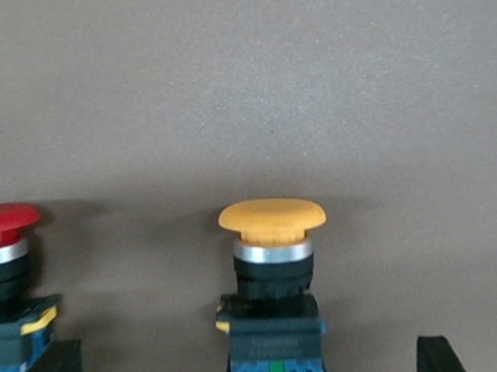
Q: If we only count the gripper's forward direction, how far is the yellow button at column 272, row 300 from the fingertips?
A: 4.4 centimetres
